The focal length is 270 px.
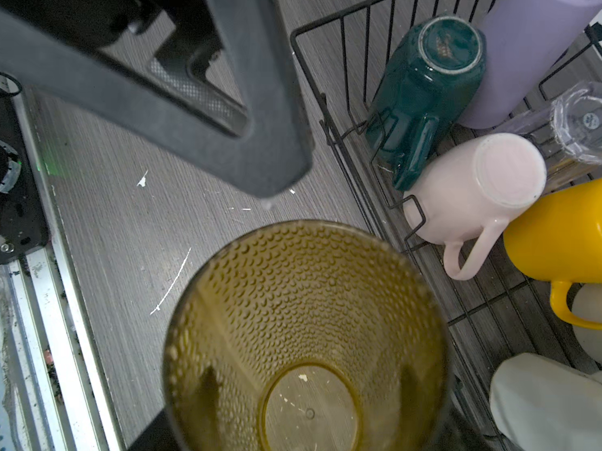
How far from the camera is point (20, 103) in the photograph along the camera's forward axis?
34.6 centimetres

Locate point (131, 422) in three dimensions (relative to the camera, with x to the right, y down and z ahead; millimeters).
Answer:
(-175, 191, 285)

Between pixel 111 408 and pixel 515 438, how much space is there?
390mm

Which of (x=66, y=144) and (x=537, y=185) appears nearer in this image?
(x=537, y=185)

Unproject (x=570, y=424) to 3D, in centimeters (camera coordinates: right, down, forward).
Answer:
(19.2, 13.2, 18.8)

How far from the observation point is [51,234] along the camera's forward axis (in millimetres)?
319

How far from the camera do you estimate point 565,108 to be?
0.215 m

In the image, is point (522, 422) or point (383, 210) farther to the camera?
point (383, 210)

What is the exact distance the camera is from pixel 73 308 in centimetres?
30.4

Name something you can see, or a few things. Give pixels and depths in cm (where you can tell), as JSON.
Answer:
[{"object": "olive glass", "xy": [306, 330]}, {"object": "lilac tumbler", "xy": [526, 51], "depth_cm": 21.6}]

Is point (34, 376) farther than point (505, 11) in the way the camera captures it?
Yes

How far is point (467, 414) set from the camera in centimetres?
7.4

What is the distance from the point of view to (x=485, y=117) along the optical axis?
280 mm

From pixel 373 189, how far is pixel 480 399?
0.239m

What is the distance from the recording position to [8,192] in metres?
0.316

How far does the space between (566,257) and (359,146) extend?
219mm

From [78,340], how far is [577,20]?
528mm

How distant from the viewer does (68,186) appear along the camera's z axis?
0.330m
